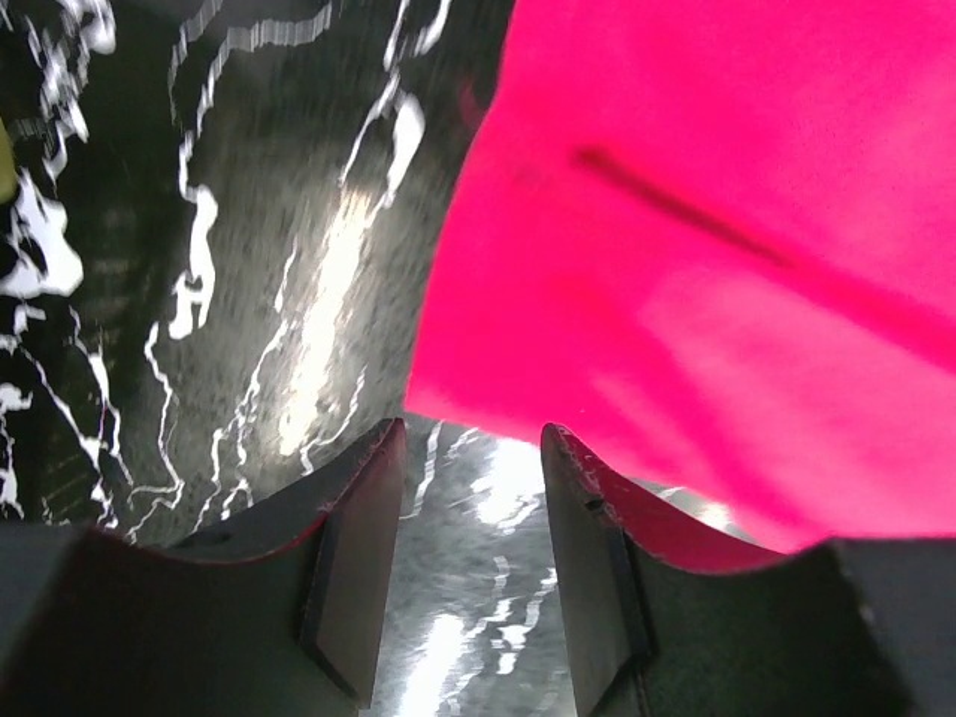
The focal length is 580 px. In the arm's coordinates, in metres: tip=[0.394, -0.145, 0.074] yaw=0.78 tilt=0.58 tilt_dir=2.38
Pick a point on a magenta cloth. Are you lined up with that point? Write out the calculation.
Magenta cloth: pixel (695, 262)
Where the gripper would land: (477, 377)
Gap right in the image ≈ 0.066 m
Gap up in the image ≈ 0.041 m
Image right, in the arm's axes = (cos(yaw), sin(yaw)) = (cos(0.78), sin(0.78)) = (0.711, 0.703)
Image up, in the arm's axes = (-sin(yaw), cos(yaw)) = (-0.703, 0.711)
Move = gap right × image right + gap up × image up = 0.066 × (0.711, 0.703) + 0.041 × (-0.703, 0.711) = (0.018, 0.076) m
Goal = tip + move = (0.394, -0.145) + (0.018, 0.076) = (0.412, -0.069) m
Distance to move = √(0.018² + 0.076²) = 0.078 m
Lined up (within 0.02 m)? 0.078 ≥ 0.02, so no
